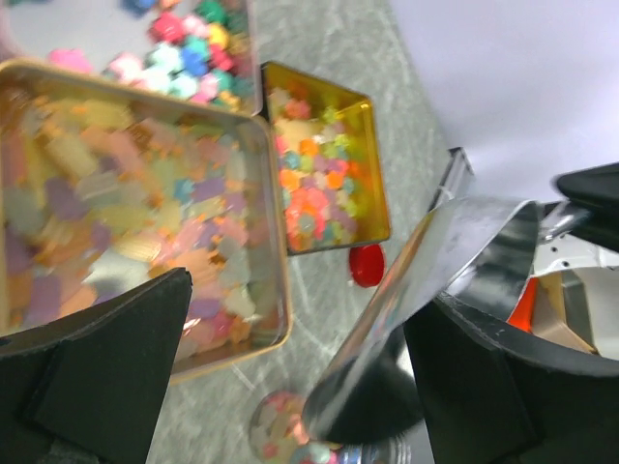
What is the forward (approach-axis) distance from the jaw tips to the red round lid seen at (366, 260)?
193 mm
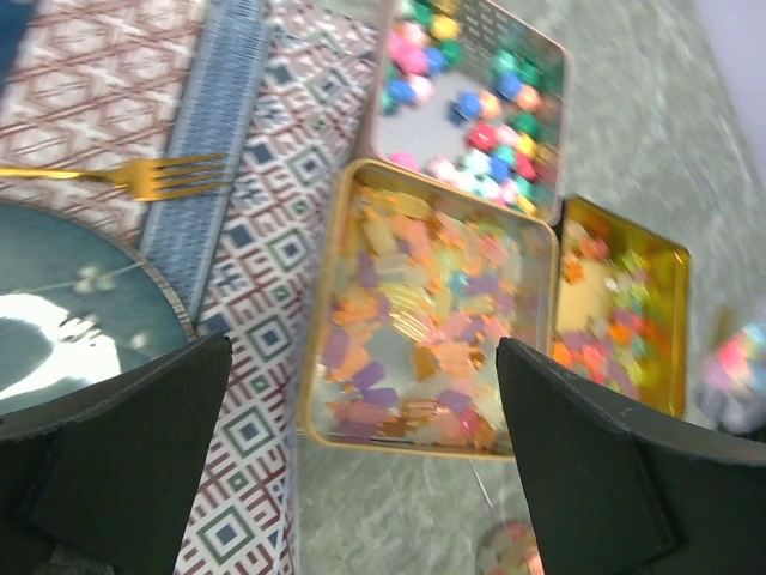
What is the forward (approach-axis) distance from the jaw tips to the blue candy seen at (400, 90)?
273 mm
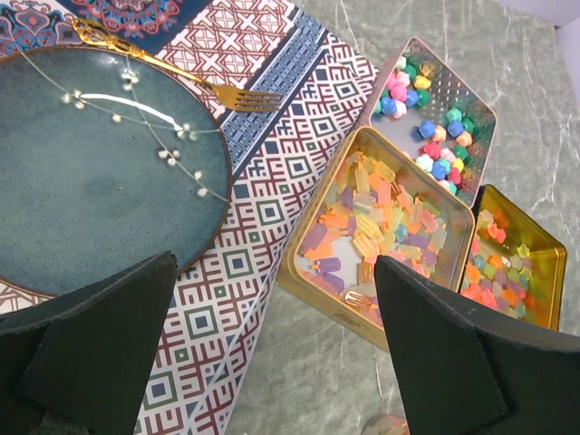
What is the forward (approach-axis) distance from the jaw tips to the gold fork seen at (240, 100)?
253 mm
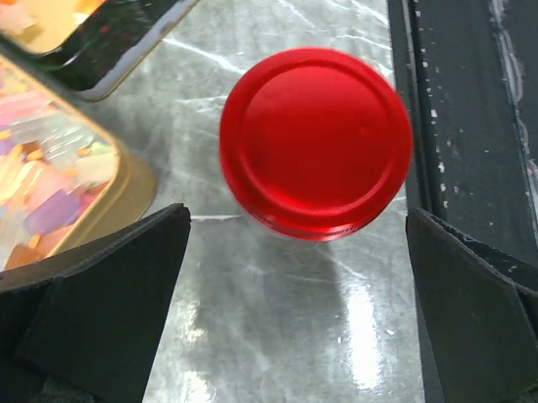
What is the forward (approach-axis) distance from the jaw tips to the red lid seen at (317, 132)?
10 mm
